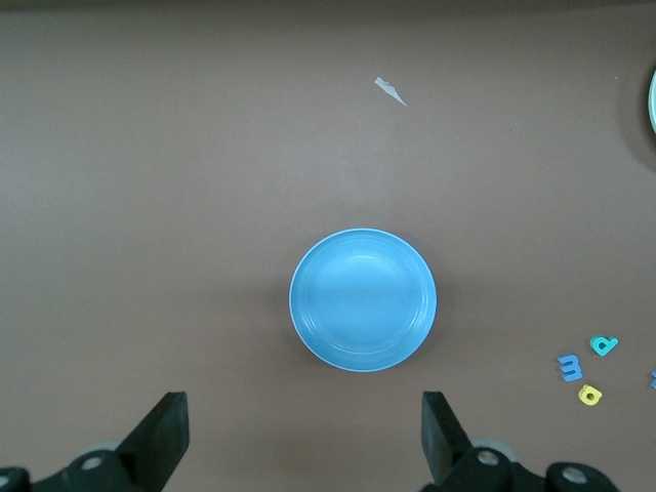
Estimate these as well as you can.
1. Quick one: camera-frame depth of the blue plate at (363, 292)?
55.3 centimetres
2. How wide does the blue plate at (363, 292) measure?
19.7 centimetres
